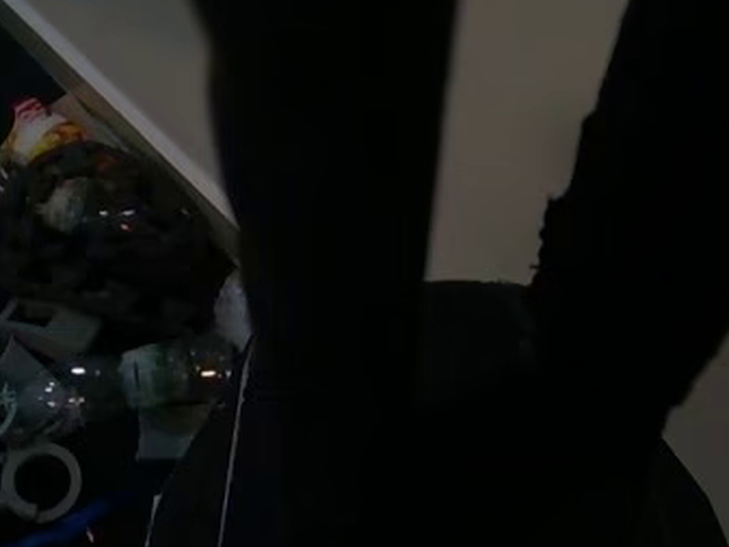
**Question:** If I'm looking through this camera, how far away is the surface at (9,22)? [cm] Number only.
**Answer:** 51.9

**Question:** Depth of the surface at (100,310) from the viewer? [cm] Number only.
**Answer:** 43.6

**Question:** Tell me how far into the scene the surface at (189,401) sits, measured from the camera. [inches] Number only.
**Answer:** 16.5

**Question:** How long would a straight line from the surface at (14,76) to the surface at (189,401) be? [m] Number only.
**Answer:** 0.240

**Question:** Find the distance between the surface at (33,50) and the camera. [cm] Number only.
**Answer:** 51.1

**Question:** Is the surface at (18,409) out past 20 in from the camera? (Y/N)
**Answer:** N

